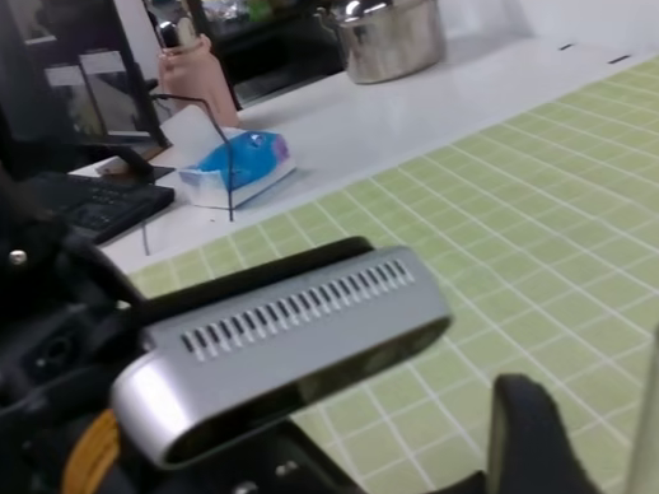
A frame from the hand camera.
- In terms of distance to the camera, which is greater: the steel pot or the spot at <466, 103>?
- the steel pot
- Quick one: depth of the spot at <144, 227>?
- 112.4cm
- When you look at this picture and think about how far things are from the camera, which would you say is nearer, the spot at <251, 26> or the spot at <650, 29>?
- the spot at <650, 29>
